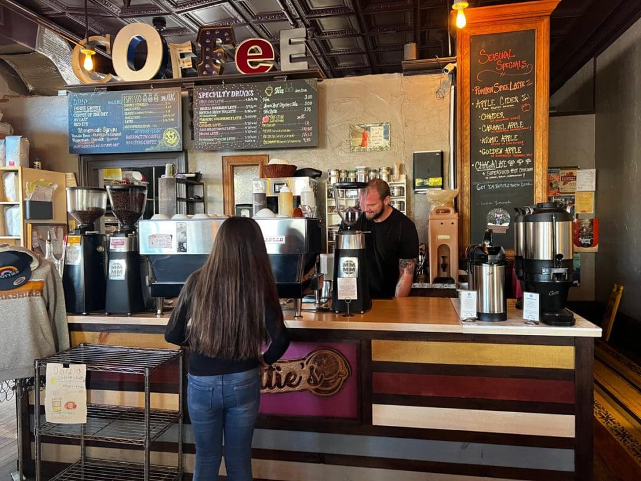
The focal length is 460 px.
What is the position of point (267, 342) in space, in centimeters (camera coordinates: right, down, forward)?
(-20, 38, 172)

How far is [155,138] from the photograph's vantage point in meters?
4.92

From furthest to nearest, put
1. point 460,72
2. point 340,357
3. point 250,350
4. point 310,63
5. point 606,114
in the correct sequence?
point 310,63 → point 606,114 → point 460,72 → point 340,357 → point 250,350

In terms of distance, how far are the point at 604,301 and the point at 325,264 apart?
477 centimetres

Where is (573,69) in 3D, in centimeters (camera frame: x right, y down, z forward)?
(347, -233, 628)

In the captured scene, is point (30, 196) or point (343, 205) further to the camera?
point (30, 196)

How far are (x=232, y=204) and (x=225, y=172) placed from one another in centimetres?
35

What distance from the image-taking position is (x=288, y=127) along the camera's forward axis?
4684 millimetres

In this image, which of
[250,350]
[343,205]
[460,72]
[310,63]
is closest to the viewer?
[250,350]

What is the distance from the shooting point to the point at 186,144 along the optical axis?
16.4 ft

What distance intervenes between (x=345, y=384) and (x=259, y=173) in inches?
125

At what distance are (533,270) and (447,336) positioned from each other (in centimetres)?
48

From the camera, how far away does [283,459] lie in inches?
87.3

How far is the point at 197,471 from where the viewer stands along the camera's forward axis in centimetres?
173

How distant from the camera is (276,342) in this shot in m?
1.70

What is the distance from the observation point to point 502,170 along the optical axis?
13.6 ft

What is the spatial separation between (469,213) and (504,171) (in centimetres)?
49

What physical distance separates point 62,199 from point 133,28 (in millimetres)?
2034

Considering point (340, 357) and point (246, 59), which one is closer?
point (340, 357)

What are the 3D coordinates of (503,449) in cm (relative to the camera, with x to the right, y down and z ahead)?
(81, 92, 202)

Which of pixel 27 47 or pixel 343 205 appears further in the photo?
pixel 27 47

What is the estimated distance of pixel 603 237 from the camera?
5703mm

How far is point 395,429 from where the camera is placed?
2105 millimetres
